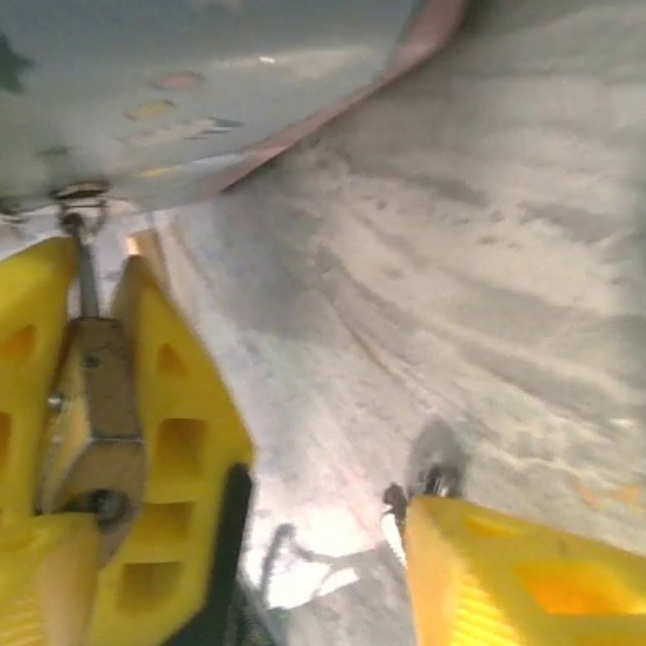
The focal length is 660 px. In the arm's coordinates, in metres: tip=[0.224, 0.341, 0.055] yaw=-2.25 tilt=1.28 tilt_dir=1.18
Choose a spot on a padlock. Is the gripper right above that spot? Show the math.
Padlock: at (101, 405)
Going straight down, the gripper lands at: (484, 457)
Gap right in the image ≈ -0.014 m
Gap up in the image ≈ 0.019 m
Image right, in the arm's axes = (cos(yaw), sin(yaw)) = (cos(-2.25), sin(-2.25)) = (-0.628, -0.778)
Image up, in the arm's axes = (-sin(yaw), cos(yaw)) = (0.778, -0.628)
Move = gap right * image right + gap up * image up = -0.014 * (-0.628, -0.778) + 0.019 * (0.778, -0.628) = (0.024, -0.001) m
New position = tip + move = (0.224, 0.341) + (0.024, -0.001) = (0.248, 0.340) m
Distance to move = sqrt(0.024^2 + (-0.001)^2) = 0.024 m
Lined up (within 0.02 m)? 0.024 >= 0.02, so no
